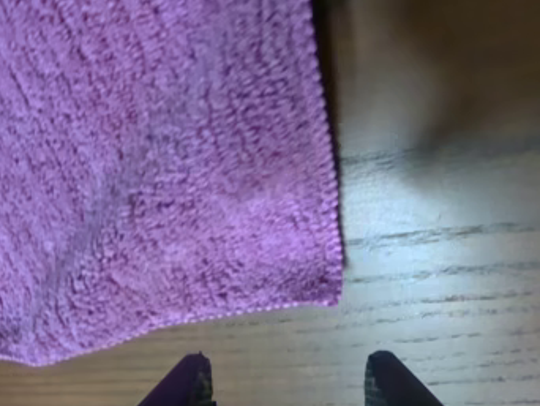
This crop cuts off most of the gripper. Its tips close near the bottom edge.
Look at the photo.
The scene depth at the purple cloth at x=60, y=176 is 14.3 centimetres.
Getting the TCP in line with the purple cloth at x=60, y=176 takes 6.2 centimetres to the left and 1.9 centimetres up.
